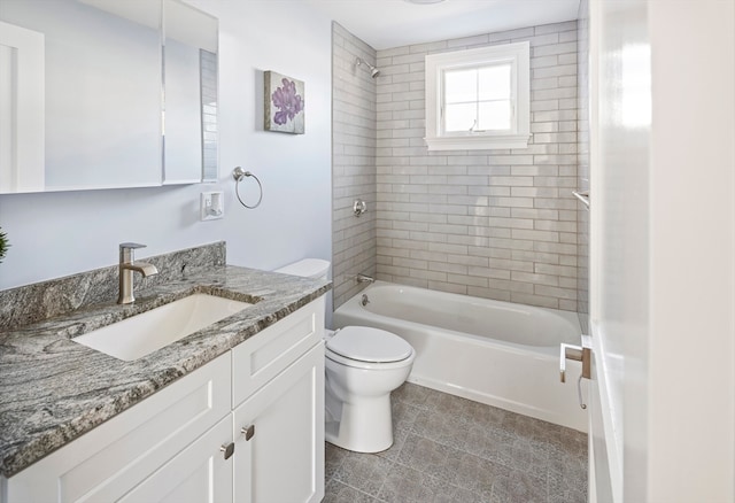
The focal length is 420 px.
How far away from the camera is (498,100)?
3.13m

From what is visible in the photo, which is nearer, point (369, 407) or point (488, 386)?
point (369, 407)

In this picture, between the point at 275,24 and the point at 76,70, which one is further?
the point at 275,24

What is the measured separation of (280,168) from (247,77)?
500 millimetres

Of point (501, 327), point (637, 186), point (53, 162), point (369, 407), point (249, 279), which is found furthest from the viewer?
point (501, 327)

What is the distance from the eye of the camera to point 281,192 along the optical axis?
2387 mm

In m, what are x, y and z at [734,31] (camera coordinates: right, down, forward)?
(0.24, -0.14, 0.27)

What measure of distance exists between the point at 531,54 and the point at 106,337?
308 cm

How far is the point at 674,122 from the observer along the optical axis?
0.29 meters

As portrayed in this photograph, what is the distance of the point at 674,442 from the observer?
308mm

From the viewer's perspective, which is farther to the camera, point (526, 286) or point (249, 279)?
point (526, 286)

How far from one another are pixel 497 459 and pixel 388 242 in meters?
2.01

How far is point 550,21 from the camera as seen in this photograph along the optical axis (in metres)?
2.84

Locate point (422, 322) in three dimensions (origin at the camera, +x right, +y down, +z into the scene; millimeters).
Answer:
(448, 580, 3416)

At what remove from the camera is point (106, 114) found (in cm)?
139

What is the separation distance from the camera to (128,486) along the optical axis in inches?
33.6

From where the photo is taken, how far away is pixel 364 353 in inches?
80.4

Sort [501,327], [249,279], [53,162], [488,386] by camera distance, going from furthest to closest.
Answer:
[501,327], [488,386], [249,279], [53,162]

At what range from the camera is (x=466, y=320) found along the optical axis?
324cm

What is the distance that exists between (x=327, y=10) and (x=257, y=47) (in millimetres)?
762

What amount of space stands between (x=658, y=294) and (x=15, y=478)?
91 cm

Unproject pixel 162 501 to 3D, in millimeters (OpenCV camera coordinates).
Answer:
(-464, 566, 941)

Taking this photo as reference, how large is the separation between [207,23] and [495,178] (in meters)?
2.22
